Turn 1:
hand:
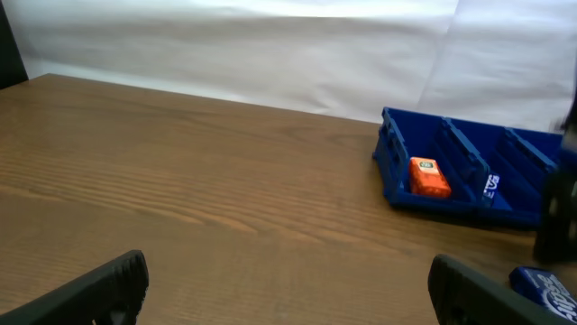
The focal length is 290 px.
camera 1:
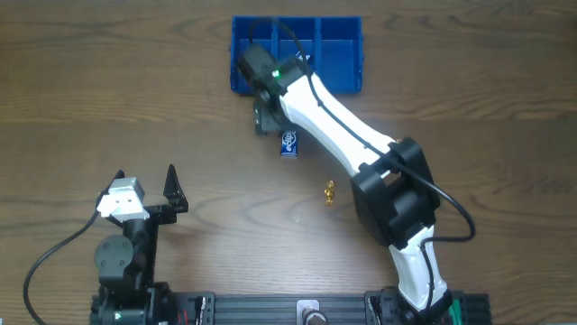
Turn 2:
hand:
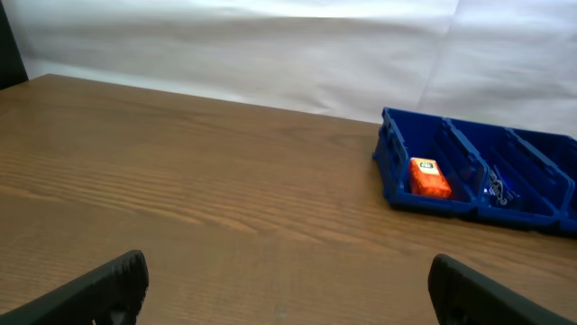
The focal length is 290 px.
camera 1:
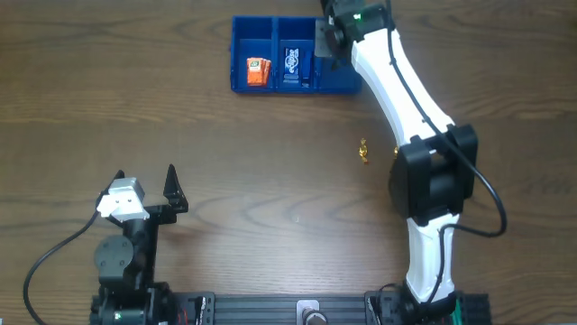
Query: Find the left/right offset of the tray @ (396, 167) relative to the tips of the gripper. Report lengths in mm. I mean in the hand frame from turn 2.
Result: Right 129mm
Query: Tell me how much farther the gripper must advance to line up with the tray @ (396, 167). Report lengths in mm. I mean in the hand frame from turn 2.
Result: 272mm
